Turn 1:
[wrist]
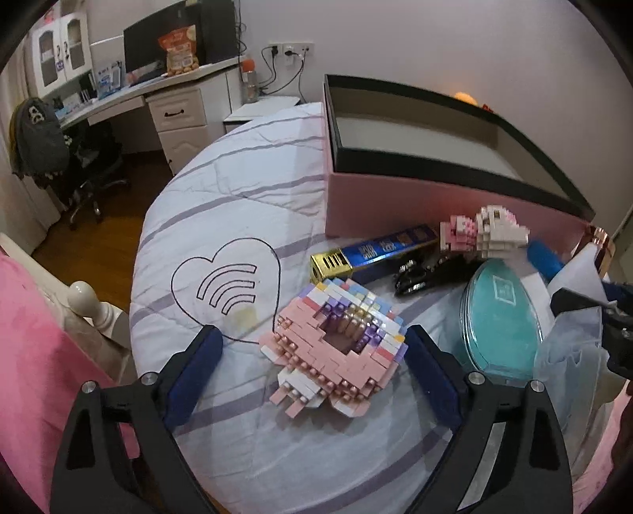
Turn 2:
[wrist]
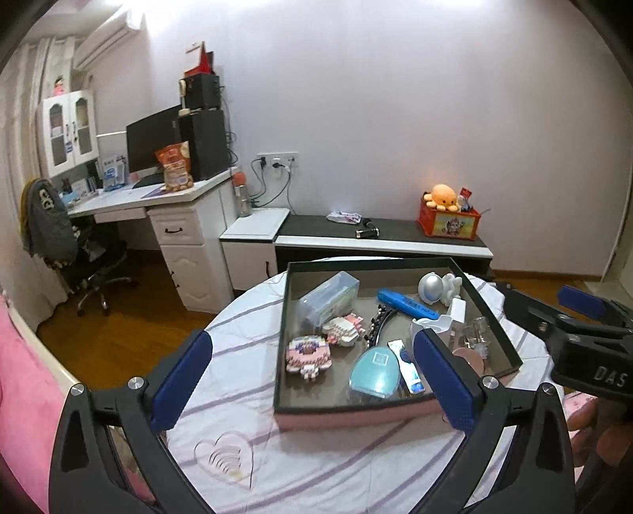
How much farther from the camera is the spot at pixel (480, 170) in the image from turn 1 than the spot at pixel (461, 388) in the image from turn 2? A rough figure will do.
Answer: 44 millimeters
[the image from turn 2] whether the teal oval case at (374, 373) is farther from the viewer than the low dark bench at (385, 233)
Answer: no
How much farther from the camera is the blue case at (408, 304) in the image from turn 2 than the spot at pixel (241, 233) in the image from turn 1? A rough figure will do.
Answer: 193 millimeters
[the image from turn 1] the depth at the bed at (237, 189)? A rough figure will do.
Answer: about 173 millimeters
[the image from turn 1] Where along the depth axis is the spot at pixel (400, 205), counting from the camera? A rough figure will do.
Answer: about 132 millimeters
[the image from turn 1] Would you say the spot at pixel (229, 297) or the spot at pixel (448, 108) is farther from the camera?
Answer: the spot at pixel (448, 108)
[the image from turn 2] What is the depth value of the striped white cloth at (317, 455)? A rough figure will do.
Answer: about 183 millimeters
